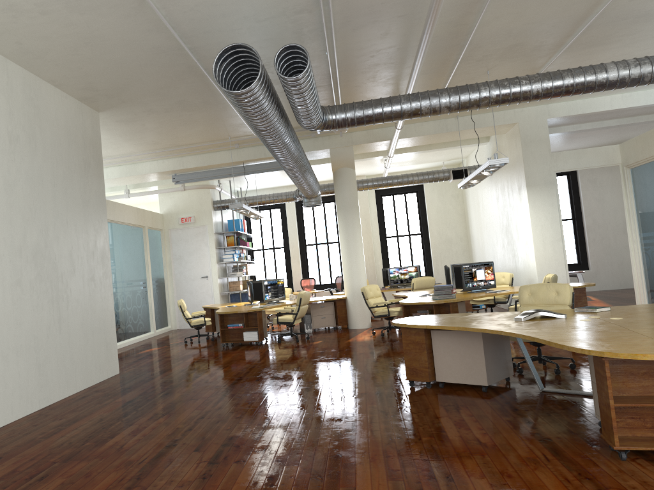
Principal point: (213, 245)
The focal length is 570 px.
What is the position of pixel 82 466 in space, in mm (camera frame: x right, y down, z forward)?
(-1078, 1824, 4654)

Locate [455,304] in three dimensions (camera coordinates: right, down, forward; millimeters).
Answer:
(4031, 987, 9466)

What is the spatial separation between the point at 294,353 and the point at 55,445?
546 centimetres

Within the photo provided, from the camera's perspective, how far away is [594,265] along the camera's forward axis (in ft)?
57.7

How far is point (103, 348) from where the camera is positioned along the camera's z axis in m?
8.97

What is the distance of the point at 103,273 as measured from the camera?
9236 mm

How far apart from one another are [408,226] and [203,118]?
11.2 m

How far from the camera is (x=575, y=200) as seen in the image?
58.9 feet

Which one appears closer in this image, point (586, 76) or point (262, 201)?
point (586, 76)

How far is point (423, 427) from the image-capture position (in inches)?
193

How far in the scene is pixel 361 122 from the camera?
7.83m

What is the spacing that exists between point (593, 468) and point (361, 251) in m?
9.47

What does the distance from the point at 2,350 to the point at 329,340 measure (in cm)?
679

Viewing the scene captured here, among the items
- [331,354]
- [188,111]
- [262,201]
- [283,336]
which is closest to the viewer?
[331,354]

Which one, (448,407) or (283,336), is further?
(283,336)

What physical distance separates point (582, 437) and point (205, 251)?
13022mm

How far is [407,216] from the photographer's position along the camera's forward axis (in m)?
19.3

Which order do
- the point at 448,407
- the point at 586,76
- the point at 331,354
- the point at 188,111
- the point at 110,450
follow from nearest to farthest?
the point at 110,450
the point at 448,407
the point at 586,76
the point at 331,354
the point at 188,111

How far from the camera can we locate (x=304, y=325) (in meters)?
13.0

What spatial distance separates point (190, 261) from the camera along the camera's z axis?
669 inches

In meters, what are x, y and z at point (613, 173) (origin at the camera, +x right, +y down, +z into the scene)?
(12.38, -2.21, 17.55)

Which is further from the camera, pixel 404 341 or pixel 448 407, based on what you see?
pixel 404 341

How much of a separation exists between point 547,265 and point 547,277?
9.08 feet
